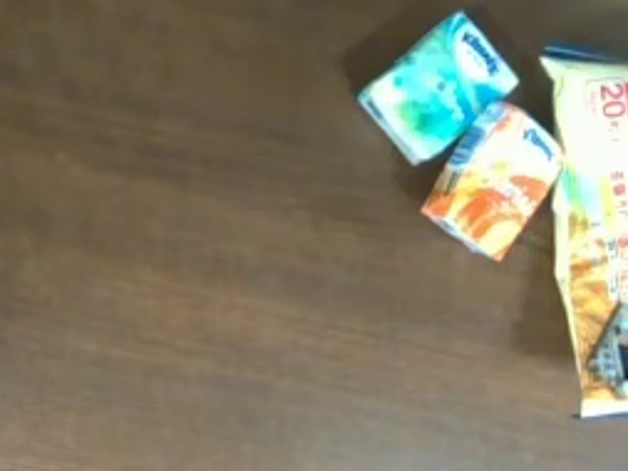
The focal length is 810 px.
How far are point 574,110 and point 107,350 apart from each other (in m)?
0.294

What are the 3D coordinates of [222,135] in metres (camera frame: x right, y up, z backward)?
(-0.053, 0.057, -0.454)

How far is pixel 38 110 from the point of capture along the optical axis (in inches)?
17.02

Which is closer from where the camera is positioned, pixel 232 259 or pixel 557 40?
pixel 232 259

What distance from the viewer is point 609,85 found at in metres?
0.460

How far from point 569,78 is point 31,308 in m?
0.328

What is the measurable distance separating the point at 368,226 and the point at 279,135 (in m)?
0.074

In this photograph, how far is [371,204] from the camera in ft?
1.547

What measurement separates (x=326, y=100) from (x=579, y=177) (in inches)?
5.87

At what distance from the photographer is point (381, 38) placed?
1.561ft

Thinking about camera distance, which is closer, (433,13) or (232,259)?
(232,259)

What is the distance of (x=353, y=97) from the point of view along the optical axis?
1.546 ft

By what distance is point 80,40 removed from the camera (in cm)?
43.8

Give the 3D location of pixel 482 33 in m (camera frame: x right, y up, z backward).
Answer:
(0.100, 0.122, -0.490)

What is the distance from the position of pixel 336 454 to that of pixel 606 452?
16.5cm

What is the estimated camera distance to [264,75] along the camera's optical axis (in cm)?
46.0

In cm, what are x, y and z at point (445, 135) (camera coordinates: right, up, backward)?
(7.2, 5.6, -45.5)

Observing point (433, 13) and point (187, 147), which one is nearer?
point (187, 147)

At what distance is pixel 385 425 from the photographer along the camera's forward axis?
1.540 ft

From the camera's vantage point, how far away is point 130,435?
0.439m

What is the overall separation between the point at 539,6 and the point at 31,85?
0.306 meters
